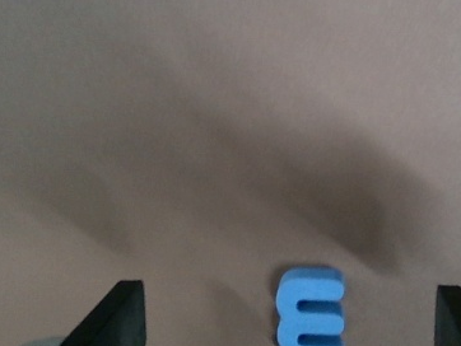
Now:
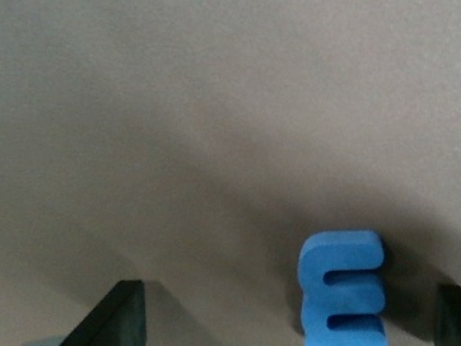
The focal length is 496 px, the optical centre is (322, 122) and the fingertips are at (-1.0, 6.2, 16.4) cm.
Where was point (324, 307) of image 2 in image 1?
[295, 327]
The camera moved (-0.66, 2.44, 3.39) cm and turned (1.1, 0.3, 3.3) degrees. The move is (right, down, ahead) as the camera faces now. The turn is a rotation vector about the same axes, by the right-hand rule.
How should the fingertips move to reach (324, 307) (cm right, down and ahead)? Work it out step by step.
Match in image 1: (295, 327)
Lens distortion: small
With the camera's turn undone = (295, 327) rotated by (-1.1, -0.3, -3.3) degrees = (304, 340)
Parallax in y = 340 − 307 = 33 px
Pixels from centre = 340 − 122 = 218 px
Depth = (focal length × move down − pixels from centre × move ahead) ÷ parallax = (496 × 2.44 − 218 × 3.39) ÷ 33 = (1210.24 − 739.02) ÷ 33 = 471.22 ÷ 33 = 14.3 cm
Right of the camera = (x − centre x) × depth ÷ focal length = (324 − 322) × 14.3 ÷ 496 = 0.1 cm
Down from the camera = (y − centre y) × depth ÷ focal length = (307 − 122) × 14.3 ÷ 496 = 5.3 cm
Offset = (right, down, depth) − fingertips = (0.1, 5.3, 14.3) − (-1.0, 6.2, 16.4) = (1.1, -0.9, -2.1) cm
Between the fingers? maybe
